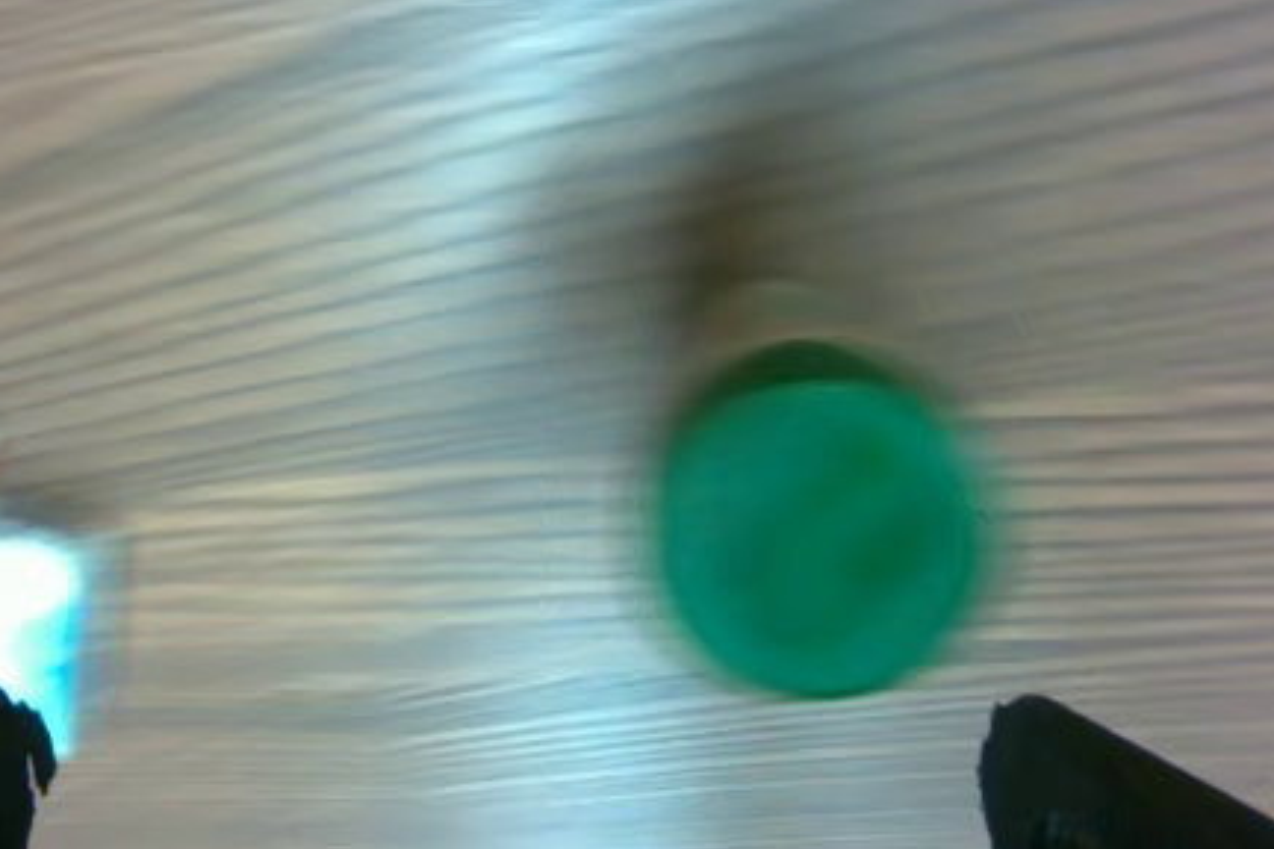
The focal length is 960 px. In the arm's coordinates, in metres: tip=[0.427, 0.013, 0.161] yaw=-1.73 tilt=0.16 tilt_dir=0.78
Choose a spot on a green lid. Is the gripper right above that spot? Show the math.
Green lid: pixel (818, 523)
Spot straight below the gripper: (616, 316)
Gap right in the picture ≈ 0.039 m
Gap up in the picture ≈ -0.011 m
Picture right, in the arm's axes = (cos(yaw), sin(yaw)) = (cos(-1.73), sin(-1.73)) = (-0.159, -0.987)
Picture up, in the arm's axes = (-sin(yaw), cos(yaw)) = (0.987, -0.159)
Move = gap right × picture right + gap up × picture up = 0.039 × (-0.159, -0.987) + (-0.011) × (0.987, -0.159) = (-0.017, -0.037) m
Goal = tip + move = (0.427, 0.013) + (-0.017, -0.037) = (0.410, -0.024) m
Distance to move = √((-0.017)² + (-0.037)²) = 0.041 m
Lined up (within 0.02 m)? 0.041 ≥ 0.02, so no
